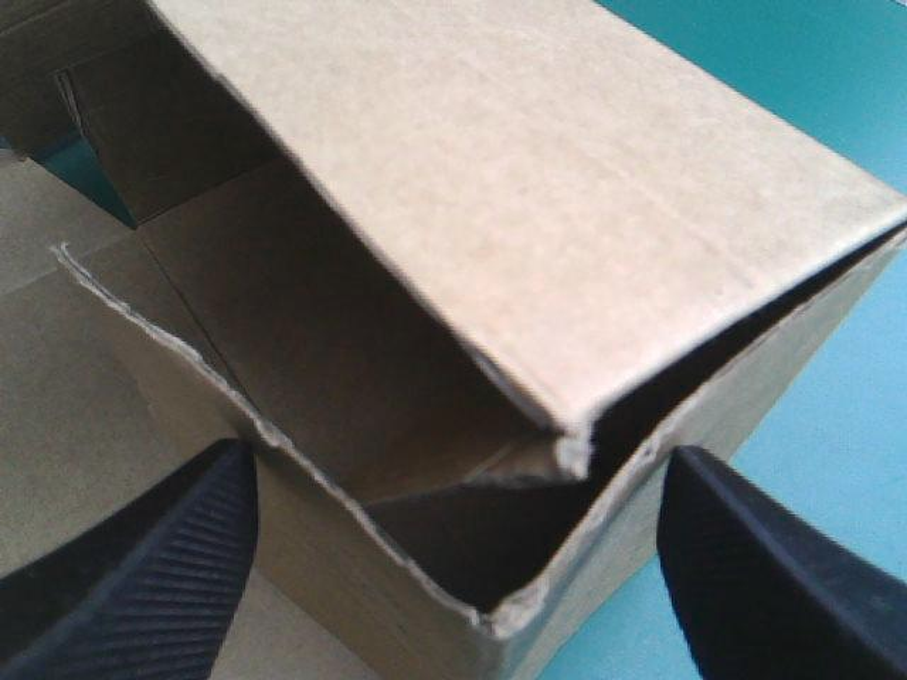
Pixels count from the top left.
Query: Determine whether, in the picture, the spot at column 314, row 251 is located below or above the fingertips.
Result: above
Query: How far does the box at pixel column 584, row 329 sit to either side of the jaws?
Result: 1.9 centimeters right
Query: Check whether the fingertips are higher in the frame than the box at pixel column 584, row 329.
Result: no
